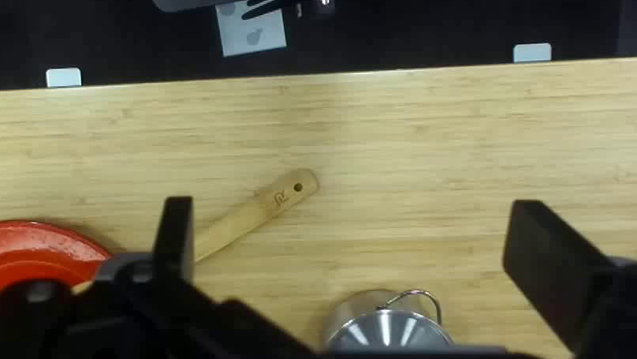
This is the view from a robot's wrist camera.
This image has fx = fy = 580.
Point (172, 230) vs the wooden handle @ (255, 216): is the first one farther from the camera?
no
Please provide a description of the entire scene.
The photo looks down on a light wooden surface with a visible grain, with a dark area beyond its far edge. A wooden utensil handle with a hole near its end lies on the surface, next to a red, rounded object at the left, and a shiny metal object with a wire loop is near the bottom. Dark gripper parts are visible along the lower part of the view.
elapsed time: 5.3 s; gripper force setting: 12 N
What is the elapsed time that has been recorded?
5.3 s
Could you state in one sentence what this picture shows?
The picture shows a robot gripper's view of a light wooden surface holding a wooden utensil, a red object and a shiny metal object with a wire loop.
